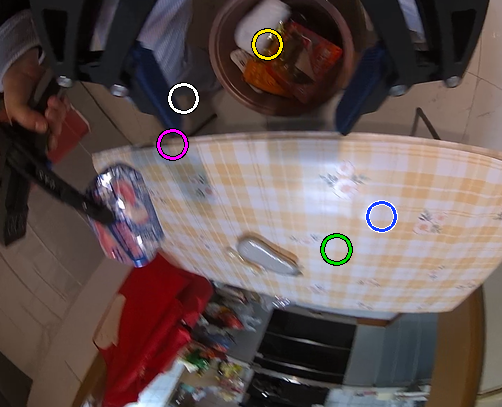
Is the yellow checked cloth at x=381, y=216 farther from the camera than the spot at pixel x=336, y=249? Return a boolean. false
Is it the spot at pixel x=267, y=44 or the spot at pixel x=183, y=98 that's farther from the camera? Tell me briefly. the spot at pixel x=183, y=98
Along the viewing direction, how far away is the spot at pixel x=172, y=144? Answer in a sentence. That's 402 millimeters.
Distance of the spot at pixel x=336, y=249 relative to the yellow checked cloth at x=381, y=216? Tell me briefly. approx 135 millimeters
